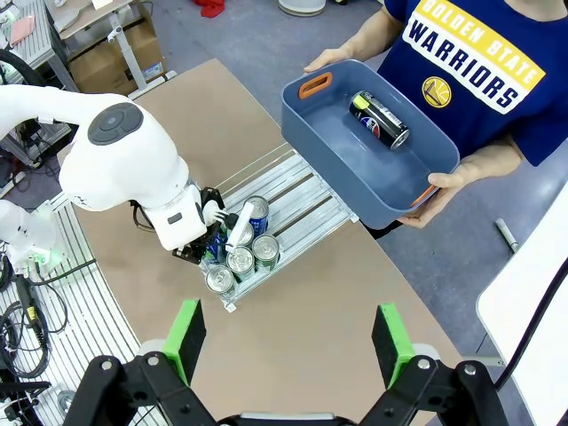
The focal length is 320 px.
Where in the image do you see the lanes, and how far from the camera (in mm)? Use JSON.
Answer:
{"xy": [306, 200], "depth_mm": 775}

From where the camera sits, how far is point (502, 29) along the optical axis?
366 mm

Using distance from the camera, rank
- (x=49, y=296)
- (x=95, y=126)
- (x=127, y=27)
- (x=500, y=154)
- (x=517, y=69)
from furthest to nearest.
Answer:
(x=127, y=27), (x=49, y=296), (x=500, y=154), (x=517, y=69), (x=95, y=126)

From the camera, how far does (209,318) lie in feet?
2.231

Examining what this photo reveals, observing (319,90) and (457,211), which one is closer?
(319,90)

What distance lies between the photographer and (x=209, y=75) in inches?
35.57

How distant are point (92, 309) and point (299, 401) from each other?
0.626 metres

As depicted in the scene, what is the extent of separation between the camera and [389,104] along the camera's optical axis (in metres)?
0.553

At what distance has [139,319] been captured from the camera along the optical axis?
2.190 feet

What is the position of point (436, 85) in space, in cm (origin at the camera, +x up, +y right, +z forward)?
(26.6, 30.0, 54.4)

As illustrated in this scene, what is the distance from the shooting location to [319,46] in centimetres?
210.2

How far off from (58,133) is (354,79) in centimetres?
190.8

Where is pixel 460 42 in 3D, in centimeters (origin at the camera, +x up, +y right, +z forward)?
(31.2, 30.9, 43.9)

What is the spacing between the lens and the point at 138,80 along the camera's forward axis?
1733mm

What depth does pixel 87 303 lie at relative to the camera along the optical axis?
2.595 feet

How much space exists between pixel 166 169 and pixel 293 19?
238.0cm

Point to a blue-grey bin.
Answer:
[311, 124]

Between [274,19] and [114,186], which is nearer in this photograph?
[114,186]

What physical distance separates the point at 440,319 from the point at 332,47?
1977mm
